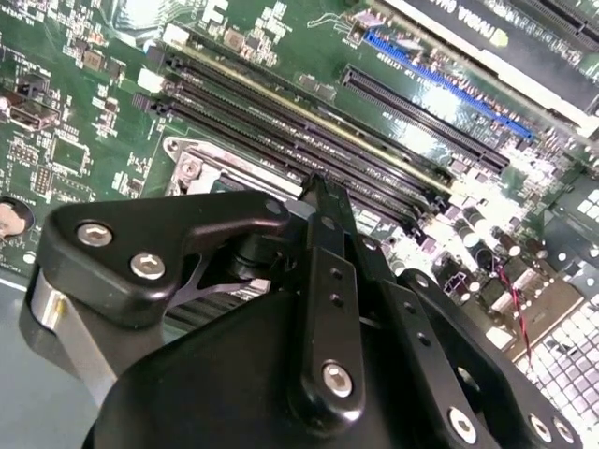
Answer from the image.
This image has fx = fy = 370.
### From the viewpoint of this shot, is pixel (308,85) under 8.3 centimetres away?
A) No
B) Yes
A

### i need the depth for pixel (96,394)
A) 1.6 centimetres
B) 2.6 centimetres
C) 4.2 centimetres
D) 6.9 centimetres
D

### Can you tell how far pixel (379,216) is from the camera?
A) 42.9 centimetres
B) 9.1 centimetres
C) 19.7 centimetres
C

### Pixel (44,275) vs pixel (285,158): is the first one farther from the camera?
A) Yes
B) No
B

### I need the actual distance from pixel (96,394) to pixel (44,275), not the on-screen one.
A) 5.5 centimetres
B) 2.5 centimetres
B

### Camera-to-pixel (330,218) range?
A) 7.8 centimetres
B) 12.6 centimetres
B

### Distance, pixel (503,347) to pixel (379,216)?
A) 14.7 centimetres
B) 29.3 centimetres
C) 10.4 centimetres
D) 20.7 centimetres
C

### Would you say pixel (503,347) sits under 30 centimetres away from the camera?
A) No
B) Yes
B

